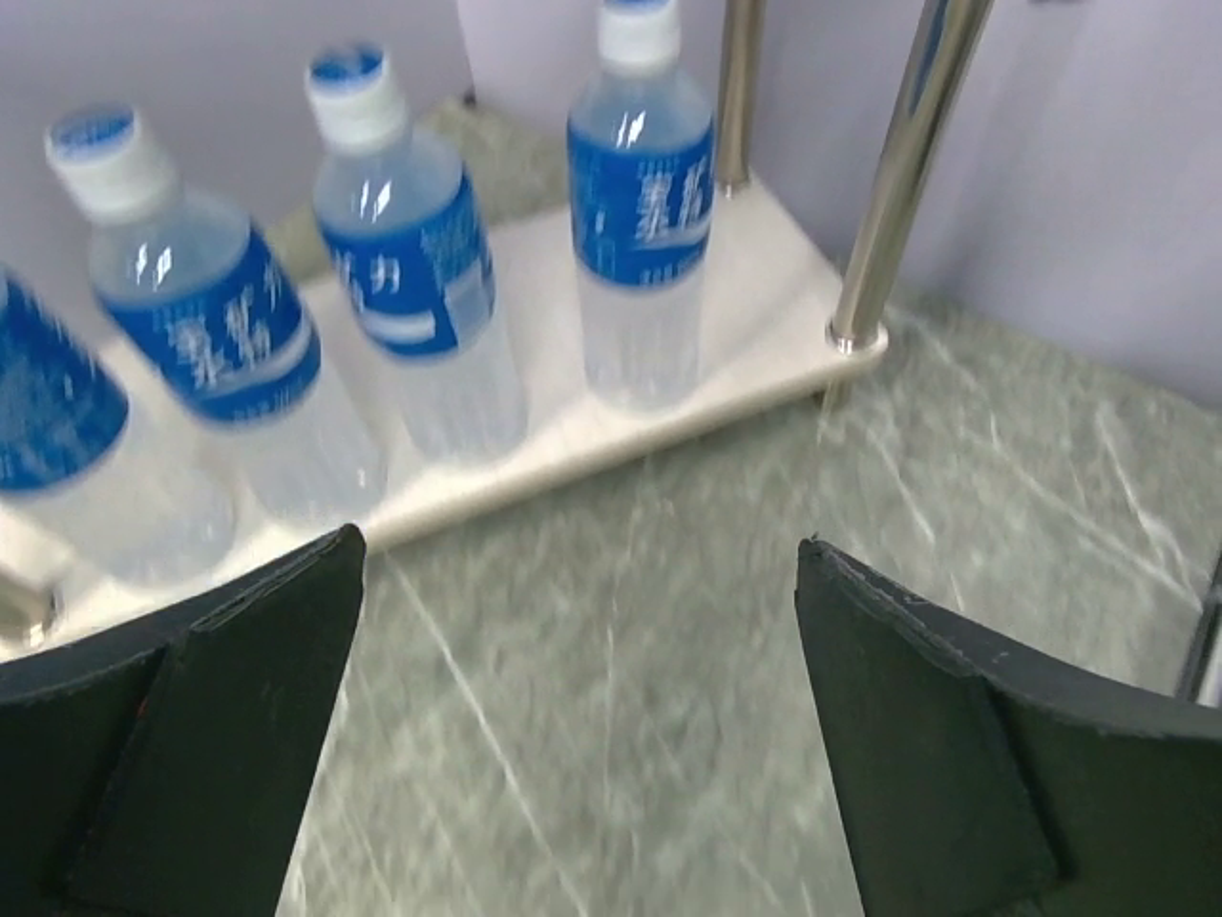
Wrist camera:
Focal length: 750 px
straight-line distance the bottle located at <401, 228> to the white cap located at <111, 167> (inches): 3.5
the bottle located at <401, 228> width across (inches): 2.3
